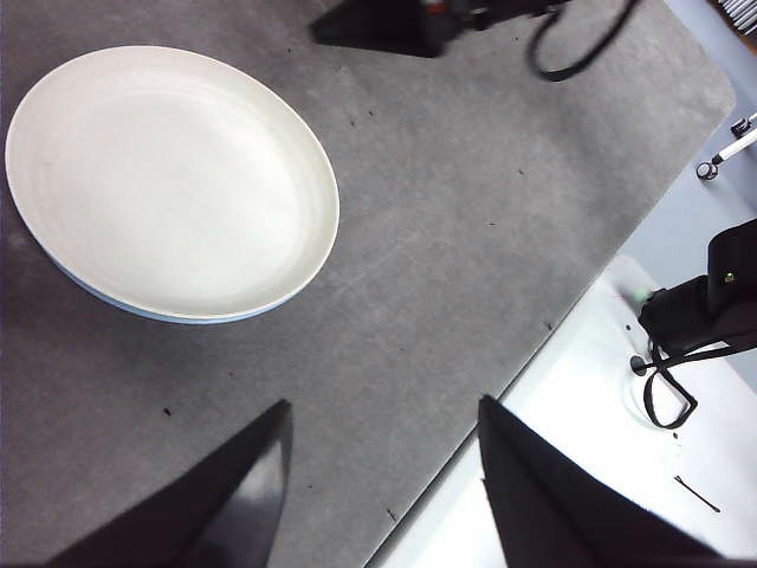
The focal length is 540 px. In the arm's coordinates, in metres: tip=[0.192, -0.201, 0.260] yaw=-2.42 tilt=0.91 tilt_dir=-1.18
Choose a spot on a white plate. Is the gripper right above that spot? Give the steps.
White plate: at (172, 184)
Going straight down, the gripper lands at: (236, 509)
Offset right in the image ≈ -0.072 m
Offset up in the image ≈ 0.198 m
Image right, in the arm's axes = (cos(yaw), sin(yaw)) = (cos(-2.42), sin(-2.42)) = (-0.751, -0.661)
Image up, in the arm's axes = (-sin(yaw), cos(yaw)) = (0.661, -0.751)
Move = offset right · image right + offset up · image up = -0.072 · (-0.751, -0.661) + 0.198 · (0.661, -0.751) = (0.185, -0.101) m
Target = tip + move = (0.192, -0.201) + (0.185, -0.101) = (0.377, -0.302) m
Length of the move = √(0.185² + (-0.101)²) = 0.211 m
Lined up (within 0.02 m)? 0.211 ≥ 0.02, so no
